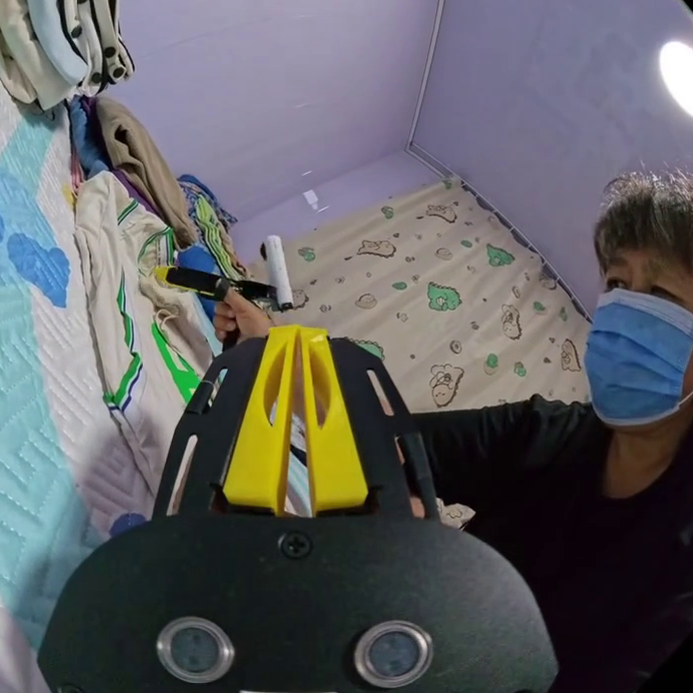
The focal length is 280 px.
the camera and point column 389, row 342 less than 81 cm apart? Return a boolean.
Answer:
false
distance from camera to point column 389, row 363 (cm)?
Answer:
about 177 cm
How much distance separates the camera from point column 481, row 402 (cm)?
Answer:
about 179 cm
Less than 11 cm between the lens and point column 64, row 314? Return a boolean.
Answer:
false
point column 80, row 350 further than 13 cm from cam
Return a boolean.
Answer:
true
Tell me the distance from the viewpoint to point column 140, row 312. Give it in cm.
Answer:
about 39 cm
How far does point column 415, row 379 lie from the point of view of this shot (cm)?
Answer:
about 176 cm
